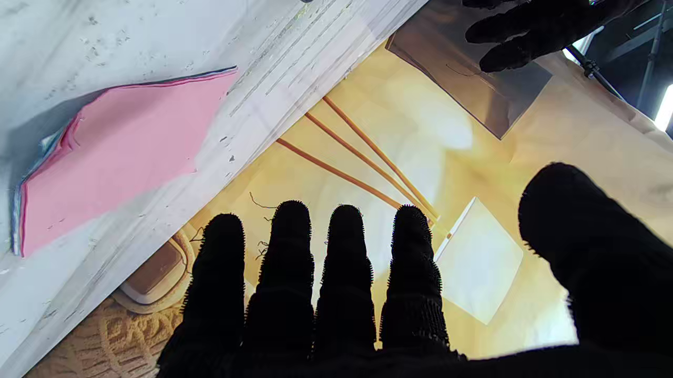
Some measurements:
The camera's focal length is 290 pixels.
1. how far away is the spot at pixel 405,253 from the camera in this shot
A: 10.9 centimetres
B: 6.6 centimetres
A
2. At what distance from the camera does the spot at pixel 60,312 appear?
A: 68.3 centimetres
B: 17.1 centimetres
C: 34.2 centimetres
C
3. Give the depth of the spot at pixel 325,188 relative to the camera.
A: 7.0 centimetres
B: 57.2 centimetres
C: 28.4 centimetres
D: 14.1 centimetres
B
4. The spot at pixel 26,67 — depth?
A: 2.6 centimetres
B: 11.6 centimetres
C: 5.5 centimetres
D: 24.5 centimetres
B
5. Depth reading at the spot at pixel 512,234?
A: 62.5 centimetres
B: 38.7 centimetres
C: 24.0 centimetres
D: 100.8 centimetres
A
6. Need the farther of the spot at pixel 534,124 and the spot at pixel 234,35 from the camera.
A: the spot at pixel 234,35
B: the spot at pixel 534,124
B
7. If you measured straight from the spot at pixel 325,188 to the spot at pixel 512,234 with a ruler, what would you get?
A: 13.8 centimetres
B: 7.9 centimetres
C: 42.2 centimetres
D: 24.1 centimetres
C
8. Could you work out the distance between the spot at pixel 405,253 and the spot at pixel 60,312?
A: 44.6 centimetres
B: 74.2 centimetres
A
